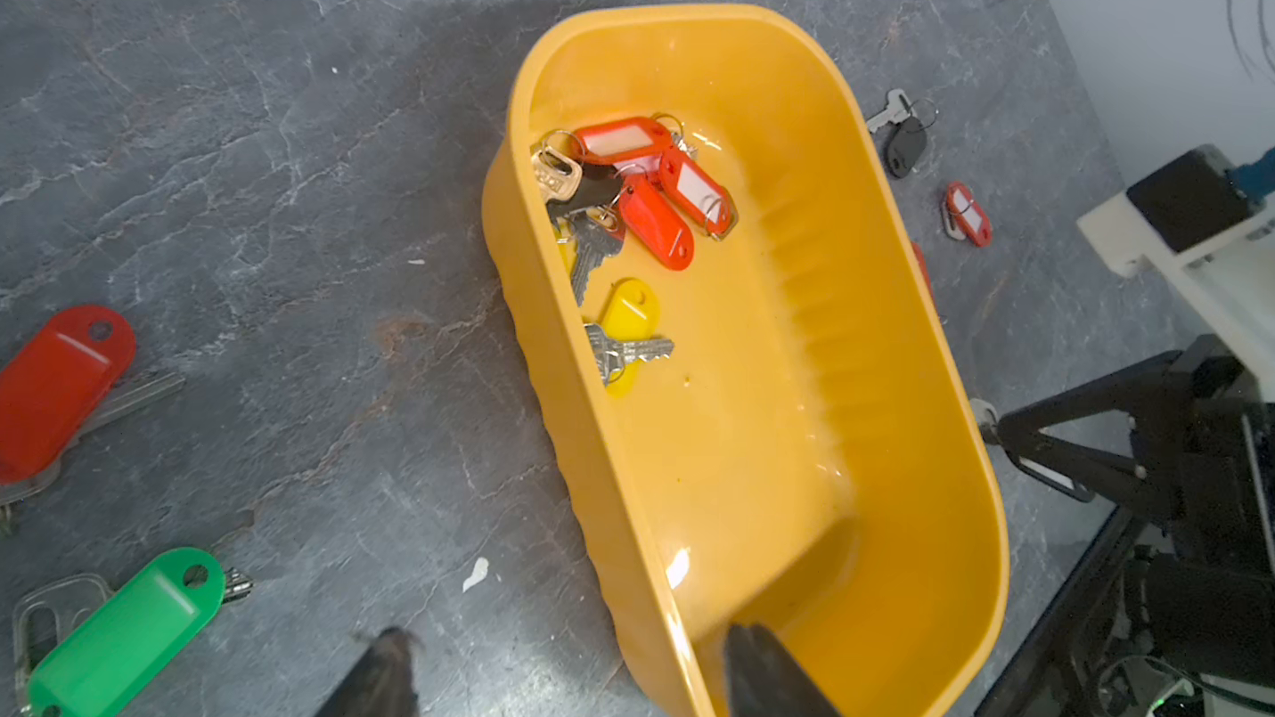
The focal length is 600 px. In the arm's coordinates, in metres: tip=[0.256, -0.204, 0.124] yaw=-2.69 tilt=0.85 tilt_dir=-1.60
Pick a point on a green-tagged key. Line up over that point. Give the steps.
Green-tagged key: at (98, 669)
Spot straight below the gripper: (403, 564)
Offset right in the picture ≈ -0.078 m
Offset up in the picture ≈ -0.018 m
Picture right, in the arm's axes = (cos(yaw), sin(yaw)) = (cos(-2.69), sin(-2.69)) = (-0.900, -0.436)
Picture up, in the arm's axes = (-sin(yaw), cos(yaw)) = (0.436, -0.900)
Move = offset right × picture right + offset up × picture up = -0.078 × (-0.900, -0.436) + (-0.018) × (0.436, -0.900) = (0.062, 0.050) m
New position = tip + move = (0.256, -0.204) + (0.062, 0.050) = (0.318, -0.154) m
Length of the move = √(0.062² + 0.050²) = 0.080 m
Lined up to begin with (within 0.02 m)? 0.080 ≥ 0.02, so no
